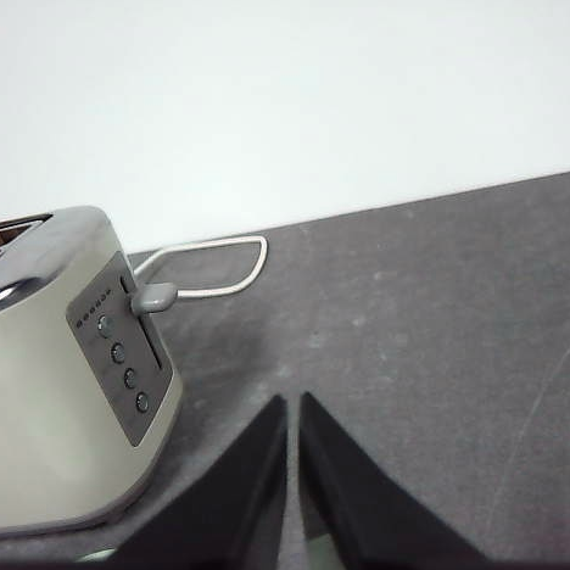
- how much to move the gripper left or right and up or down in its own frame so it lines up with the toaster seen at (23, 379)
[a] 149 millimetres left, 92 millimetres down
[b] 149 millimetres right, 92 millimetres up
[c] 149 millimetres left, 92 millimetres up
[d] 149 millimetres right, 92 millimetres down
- a
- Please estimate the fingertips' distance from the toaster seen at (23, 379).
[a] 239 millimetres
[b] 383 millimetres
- a
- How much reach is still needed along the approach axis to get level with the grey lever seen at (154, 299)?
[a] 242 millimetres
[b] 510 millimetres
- a
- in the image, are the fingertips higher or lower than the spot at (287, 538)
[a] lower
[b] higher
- b
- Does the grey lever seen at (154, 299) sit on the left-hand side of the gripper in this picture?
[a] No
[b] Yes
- b
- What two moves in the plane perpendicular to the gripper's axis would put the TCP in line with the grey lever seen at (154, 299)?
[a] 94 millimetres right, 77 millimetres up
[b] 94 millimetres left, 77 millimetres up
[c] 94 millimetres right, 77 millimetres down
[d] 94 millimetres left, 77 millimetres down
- d
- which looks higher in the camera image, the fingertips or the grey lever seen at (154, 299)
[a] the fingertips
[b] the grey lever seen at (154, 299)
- b
